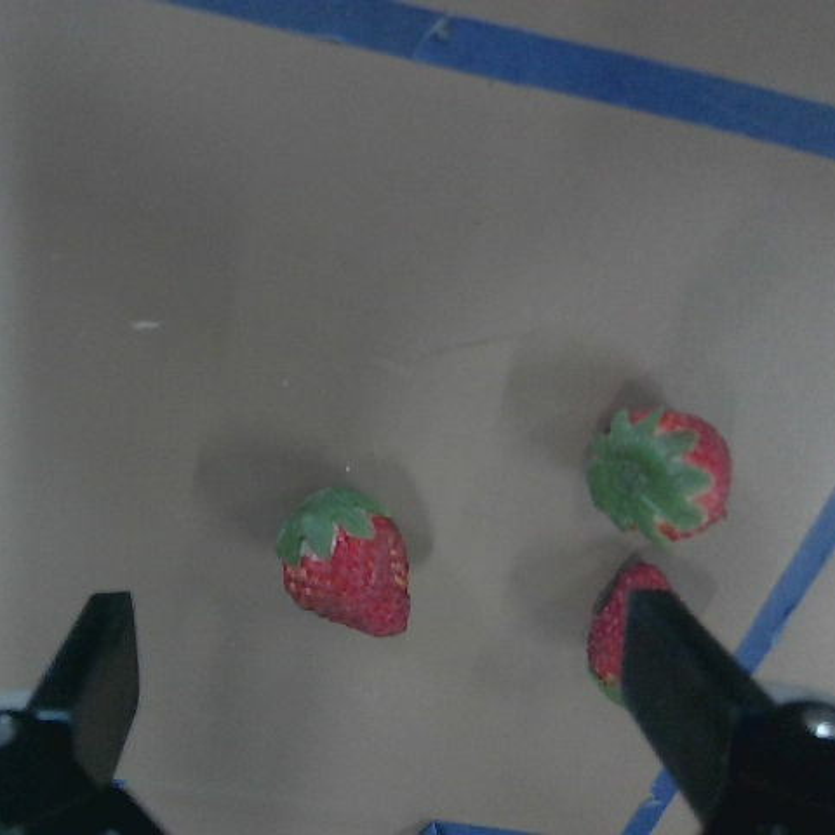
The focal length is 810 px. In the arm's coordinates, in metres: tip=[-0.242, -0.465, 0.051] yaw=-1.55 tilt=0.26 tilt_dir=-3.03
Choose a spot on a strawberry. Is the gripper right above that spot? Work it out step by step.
Strawberry: pixel (341, 547)
Spot straight below the gripper: (365, 500)
Gap right in the image ≈ -0.005 m
Gap up in the image ≈ -0.008 m
Image right, in the arm's axes = (cos(yaw), sin(yaw)) = (cos(-1.55), sin(-1.55)) = (0.021, -1.000)
Image up, in the arm's axes = (-sin(yaw), cos(yaw)) = (1.000, 0.021)
Move = gap right × image right + gap up × image up = -0.005 × (0.021, -1.000) + (-0.008) × (1.000, 0.021) = (-0.008, 0.005) m
Target = tip + move = (-0.242, -0.465) + (-0.008, 0.005) = (-0.250, -0.460) m
Distance to move = √((-0.008)² + 0.005²) = 0.009 m
Lined up (within 0.02 m)? 0.009 < 0.02, so yes
